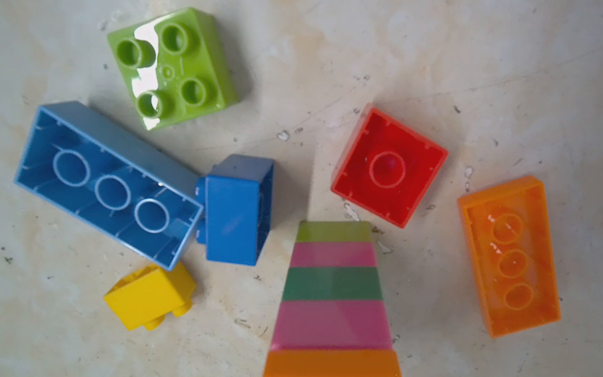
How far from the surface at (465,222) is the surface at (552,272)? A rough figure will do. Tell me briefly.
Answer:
Roughly 46 mm.
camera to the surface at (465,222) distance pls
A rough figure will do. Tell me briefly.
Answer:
Its depth is about 144 mm.
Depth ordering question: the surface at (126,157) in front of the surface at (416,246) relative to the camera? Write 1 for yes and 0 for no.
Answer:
1
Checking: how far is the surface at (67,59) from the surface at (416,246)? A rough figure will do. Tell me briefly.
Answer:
About 164 mm, straight-line.
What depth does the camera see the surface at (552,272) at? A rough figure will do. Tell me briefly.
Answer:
The depth is 147 mm.
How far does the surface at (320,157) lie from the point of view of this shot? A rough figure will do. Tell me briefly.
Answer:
Roughly 157 mm from the viewpoint.
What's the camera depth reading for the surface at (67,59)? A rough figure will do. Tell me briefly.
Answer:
The depth is 157 mm.
